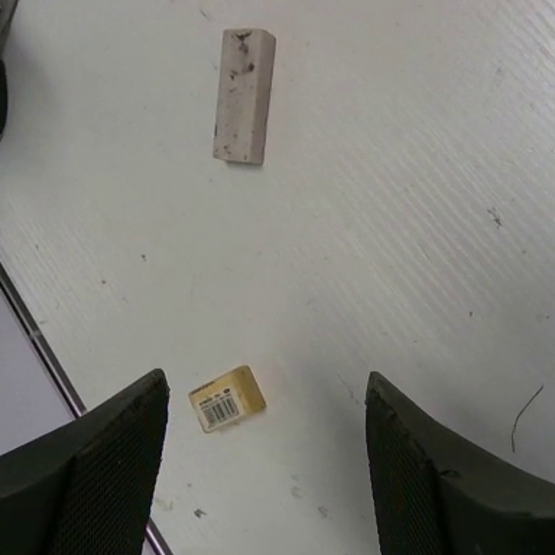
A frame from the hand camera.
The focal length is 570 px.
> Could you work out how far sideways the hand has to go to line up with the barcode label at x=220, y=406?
left by 2.7 cm
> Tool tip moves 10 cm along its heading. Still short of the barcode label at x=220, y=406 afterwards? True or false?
false
